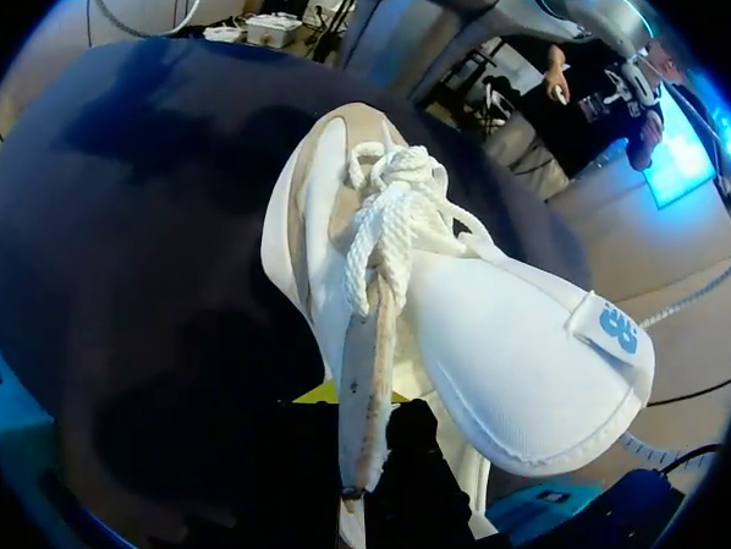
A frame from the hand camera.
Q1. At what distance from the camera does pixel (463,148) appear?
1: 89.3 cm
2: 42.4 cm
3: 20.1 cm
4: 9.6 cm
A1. 2: 42.4 cm

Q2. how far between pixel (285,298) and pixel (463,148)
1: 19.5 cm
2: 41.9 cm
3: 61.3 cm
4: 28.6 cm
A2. 2: 41.9 cm

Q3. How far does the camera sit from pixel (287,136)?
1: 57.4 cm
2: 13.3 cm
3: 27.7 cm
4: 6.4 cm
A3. 3: 27.7 cm

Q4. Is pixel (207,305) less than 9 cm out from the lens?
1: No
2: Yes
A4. 1: No

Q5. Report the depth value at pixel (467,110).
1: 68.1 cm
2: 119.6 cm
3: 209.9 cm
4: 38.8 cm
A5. 3: 209.9 cm

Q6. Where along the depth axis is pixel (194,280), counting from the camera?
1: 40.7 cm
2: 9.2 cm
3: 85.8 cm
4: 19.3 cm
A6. 4: 19.3 cm

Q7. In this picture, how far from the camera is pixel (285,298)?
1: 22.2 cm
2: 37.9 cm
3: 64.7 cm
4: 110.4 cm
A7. 1: 22.2 cm

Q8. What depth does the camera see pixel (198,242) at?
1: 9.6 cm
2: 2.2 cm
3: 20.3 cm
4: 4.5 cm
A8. 3: 20.3 cm

